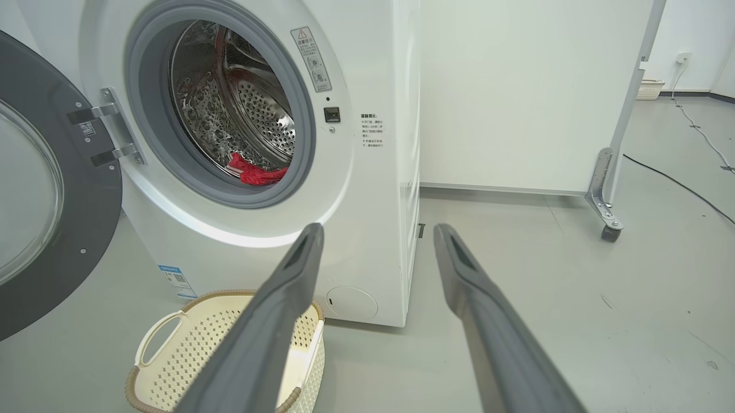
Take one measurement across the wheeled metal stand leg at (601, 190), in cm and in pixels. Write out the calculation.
Real span ≈ 24.1 cm
Edges: (597, 161), (608, 240)
Apparent span = sqrt((608 - 597)^2 + (240 - 161)^2) = 80 px
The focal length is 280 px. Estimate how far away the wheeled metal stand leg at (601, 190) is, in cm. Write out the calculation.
Depth = focal length * real span / apparent span = 280 * 24.1 / 80 = 84.3 cm
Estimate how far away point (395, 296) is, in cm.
51.8
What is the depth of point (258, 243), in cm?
52.5
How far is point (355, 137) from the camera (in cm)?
37.4
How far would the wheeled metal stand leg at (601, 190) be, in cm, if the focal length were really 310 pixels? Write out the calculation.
Depth = focal length * real span / apparent span = 310 * 24.1 / 80 = 93.4 cm
